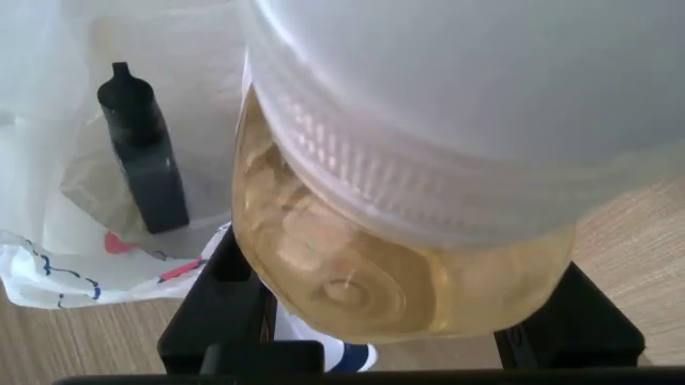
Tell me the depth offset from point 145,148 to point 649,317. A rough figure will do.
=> That's about 4 inches.
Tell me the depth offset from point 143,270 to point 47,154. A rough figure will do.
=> That's about 2 inches.
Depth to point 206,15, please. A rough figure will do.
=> The camera is 13 inches from point 206,15.
